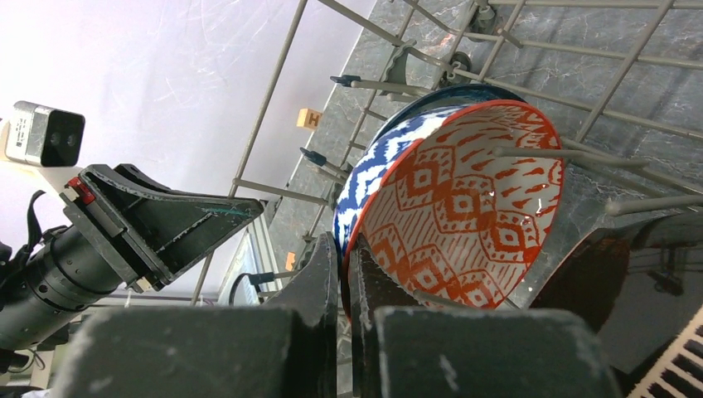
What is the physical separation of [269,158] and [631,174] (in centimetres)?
55.2

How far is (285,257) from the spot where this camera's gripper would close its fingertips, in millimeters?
430

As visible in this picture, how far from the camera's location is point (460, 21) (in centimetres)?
33.8

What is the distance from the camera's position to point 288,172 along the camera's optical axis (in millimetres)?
686

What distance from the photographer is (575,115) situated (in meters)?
0.232

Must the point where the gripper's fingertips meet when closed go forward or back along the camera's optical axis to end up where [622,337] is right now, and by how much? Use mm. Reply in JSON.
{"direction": "back", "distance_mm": 65}

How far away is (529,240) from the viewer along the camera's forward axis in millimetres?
178

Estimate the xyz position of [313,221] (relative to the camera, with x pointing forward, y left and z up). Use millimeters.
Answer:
(507, 51, -30)

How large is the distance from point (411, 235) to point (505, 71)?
0.594ft

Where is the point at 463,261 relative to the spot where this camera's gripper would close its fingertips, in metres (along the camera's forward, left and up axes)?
(0.041, -0.062, -0.016)

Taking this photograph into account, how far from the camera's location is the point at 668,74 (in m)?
0.195

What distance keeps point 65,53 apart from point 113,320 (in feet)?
1.917

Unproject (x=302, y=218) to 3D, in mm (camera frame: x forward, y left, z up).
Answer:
(539, 71, -27)

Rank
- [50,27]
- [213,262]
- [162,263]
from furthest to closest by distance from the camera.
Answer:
[213,262] > [50,27] > [162,263]

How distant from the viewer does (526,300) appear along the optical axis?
0.235m

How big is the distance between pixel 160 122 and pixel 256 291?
315 mm

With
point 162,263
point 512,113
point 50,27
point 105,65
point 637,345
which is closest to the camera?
point 637,345

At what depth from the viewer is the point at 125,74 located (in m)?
0.496

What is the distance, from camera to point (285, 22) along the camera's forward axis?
52.7cm

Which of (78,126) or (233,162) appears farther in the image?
(233,162)

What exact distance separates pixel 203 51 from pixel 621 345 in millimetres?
567

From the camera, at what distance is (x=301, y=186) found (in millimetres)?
565

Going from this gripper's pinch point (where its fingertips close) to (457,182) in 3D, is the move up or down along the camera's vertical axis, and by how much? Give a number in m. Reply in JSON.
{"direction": "up", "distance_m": 0.026}

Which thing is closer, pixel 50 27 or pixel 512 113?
pixel 512 113

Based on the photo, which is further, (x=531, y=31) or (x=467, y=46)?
(x=467, y=46)

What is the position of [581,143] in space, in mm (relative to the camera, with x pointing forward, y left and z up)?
(225, -147, 36)

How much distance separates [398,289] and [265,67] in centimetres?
53.9
